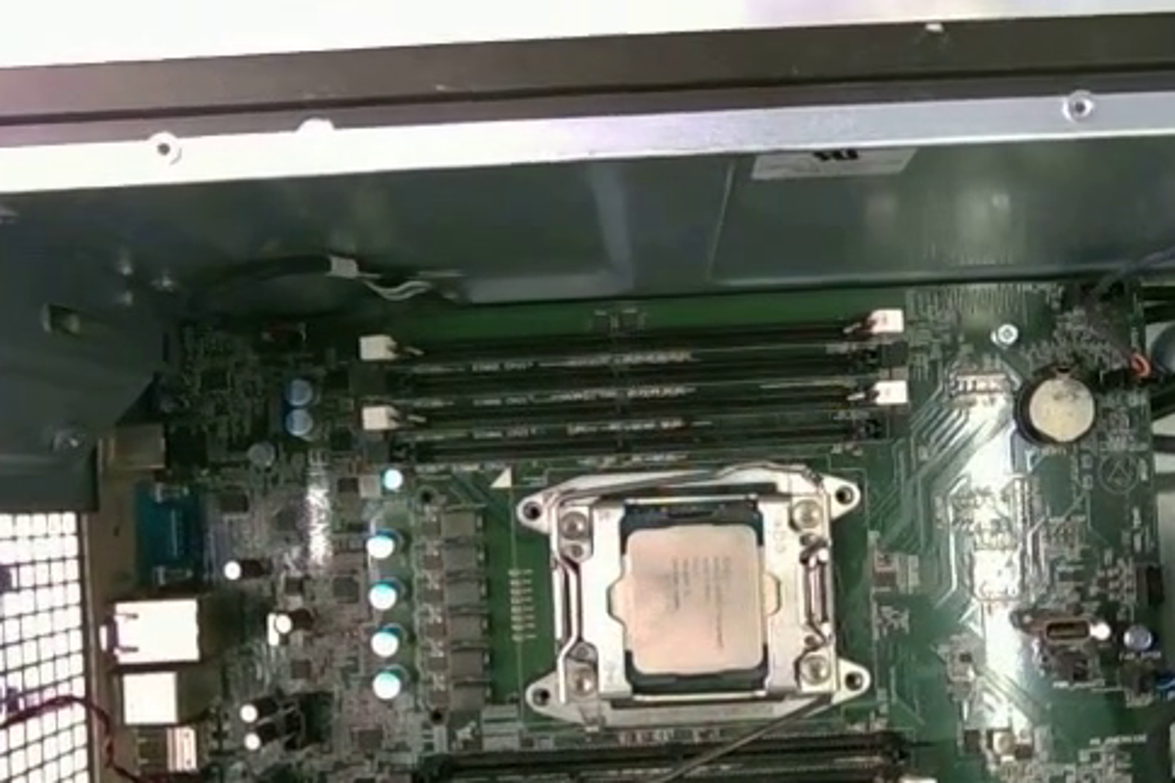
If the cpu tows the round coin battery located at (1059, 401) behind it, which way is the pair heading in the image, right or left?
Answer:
left
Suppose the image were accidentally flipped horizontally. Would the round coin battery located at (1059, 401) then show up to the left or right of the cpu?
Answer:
left
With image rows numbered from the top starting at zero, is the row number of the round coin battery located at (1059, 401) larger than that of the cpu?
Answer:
no
